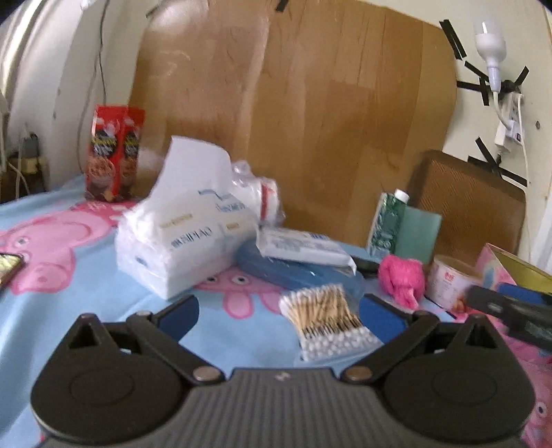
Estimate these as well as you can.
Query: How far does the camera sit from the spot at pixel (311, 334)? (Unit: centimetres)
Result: Looks like 16.8 cm.
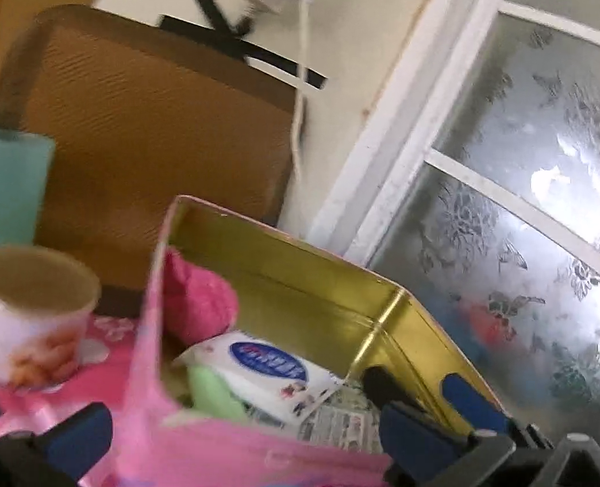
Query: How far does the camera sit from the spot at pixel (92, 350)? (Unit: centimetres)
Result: Looks like 25.4 cm.
